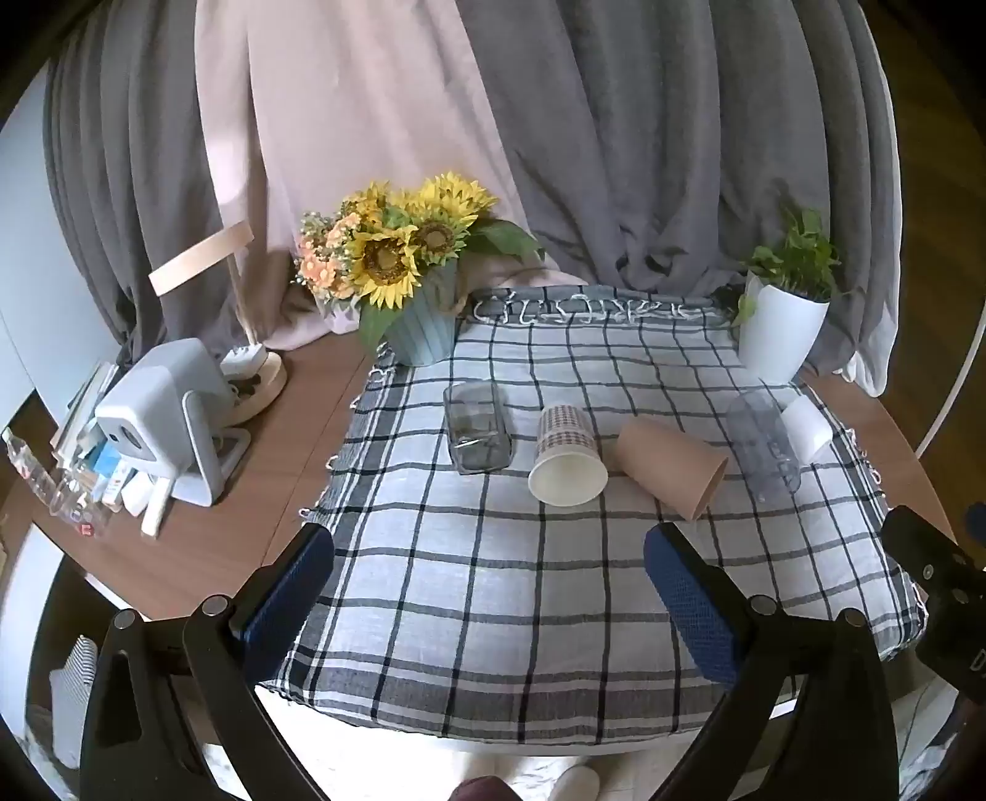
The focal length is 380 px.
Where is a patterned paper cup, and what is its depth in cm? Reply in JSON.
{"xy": [565, 456], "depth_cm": 33.4}
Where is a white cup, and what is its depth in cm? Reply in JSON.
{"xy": [805, 427], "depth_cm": 33.0}
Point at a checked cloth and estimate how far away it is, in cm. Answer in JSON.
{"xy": [493, 586], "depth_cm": 31.1}
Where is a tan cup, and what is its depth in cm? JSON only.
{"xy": [672, 466], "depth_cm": 31.6}
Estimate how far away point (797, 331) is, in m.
0.39
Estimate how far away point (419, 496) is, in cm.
39.2
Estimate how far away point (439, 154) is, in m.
0.47
